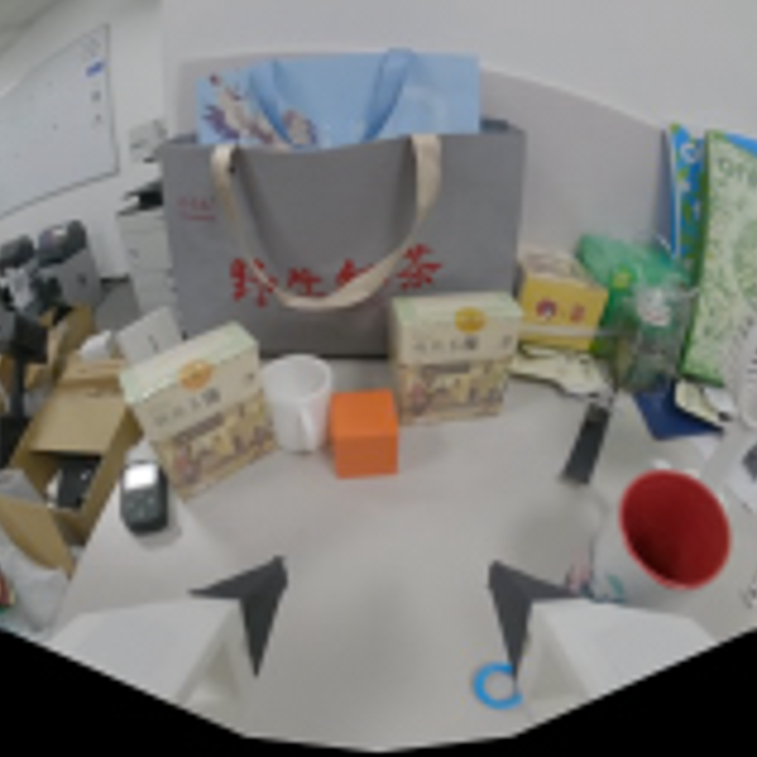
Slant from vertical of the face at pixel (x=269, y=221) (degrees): 3°
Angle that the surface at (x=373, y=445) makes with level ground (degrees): 89°
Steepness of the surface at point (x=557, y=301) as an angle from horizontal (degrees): 89°
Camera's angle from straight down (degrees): 53°
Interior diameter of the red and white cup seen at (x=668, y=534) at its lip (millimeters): 76 mm
